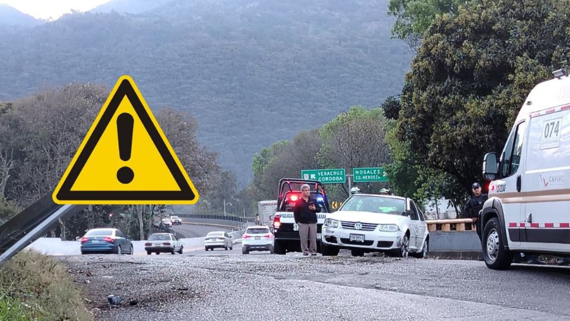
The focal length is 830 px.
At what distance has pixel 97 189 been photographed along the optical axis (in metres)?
5.90

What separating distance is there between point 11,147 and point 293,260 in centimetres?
4221

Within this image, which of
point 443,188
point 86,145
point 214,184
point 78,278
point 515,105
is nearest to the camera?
point 86,145

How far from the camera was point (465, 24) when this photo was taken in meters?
27.1

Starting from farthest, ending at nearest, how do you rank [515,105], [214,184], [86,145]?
[214,184] > [515,105] > [86,145]

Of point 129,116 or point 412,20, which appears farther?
point 412,20

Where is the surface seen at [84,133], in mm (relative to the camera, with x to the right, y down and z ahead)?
(-12450, -1674, 51469)

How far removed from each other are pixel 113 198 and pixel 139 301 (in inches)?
165

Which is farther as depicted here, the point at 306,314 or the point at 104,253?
the point at 104,253

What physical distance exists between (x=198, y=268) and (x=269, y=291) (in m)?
3.77

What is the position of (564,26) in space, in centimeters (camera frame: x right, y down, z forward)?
(841, -403, 2500)

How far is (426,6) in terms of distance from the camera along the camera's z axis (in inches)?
1304

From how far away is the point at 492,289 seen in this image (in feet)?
35.1

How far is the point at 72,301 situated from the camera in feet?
27.3

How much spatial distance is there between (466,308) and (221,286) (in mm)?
3458

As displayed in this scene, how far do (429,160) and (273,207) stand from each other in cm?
3532

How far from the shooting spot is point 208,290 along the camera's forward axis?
35.1 ft

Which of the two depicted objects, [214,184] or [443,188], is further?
[214,184]

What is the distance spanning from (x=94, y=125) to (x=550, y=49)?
70.8 ft

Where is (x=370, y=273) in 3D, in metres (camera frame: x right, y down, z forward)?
(1.33, 1.76, 12.91)

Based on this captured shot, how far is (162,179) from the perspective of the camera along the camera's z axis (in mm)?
5922

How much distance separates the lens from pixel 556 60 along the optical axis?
79.5 feet

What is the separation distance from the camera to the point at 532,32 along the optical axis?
84.2ft
